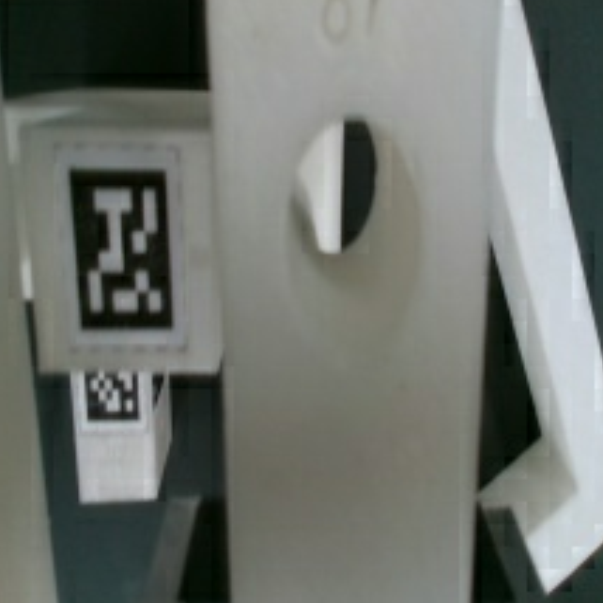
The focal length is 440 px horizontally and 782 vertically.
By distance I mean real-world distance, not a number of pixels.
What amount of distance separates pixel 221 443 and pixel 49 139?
0.133 metres

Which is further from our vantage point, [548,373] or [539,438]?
[539,438]

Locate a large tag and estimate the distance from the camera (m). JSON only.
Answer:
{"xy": [122, 243], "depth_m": 0.095}

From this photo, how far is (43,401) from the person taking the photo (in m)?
0.205

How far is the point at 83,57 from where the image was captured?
182 millimetres

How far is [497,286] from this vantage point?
7.88 inches

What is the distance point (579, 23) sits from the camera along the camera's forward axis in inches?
7.22

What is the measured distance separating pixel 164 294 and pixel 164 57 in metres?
0.105

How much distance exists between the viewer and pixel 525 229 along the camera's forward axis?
0.545 feet

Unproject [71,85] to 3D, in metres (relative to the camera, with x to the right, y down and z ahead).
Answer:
(-0.094, -0.050, 0.184)

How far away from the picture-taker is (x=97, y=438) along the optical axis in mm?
177

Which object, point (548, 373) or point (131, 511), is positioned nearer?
point (548, 373)

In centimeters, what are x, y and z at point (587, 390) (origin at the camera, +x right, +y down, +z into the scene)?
(11.4, 2.0, 17.7)

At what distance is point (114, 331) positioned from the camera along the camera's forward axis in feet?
0.321

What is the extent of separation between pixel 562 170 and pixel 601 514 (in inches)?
3.30

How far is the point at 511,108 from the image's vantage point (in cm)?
15.8

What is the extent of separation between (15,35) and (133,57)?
0.047 m

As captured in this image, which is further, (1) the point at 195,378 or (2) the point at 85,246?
(1) the point at 195,378
